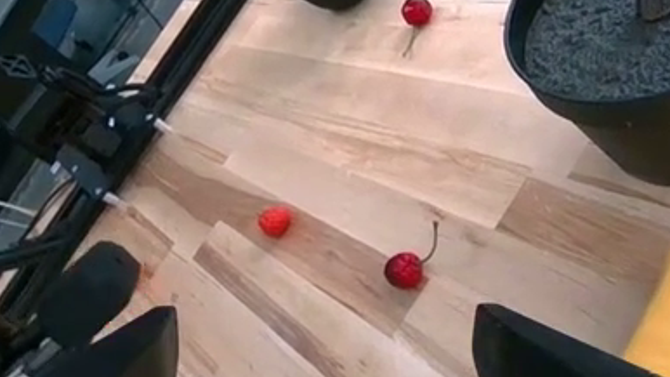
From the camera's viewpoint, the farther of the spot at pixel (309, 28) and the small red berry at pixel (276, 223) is the spot at pixel (309, 28).
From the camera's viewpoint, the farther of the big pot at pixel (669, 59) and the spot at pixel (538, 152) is the spot at pixel (538, 152).
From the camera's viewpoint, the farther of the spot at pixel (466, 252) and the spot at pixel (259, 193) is the spot at pixel (259, 193).
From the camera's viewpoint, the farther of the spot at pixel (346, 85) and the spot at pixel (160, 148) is the spot at pixel (160, 148).
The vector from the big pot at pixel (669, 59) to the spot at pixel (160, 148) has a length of 517 millimetres.
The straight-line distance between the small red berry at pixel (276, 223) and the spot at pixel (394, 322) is 134 millimetres.
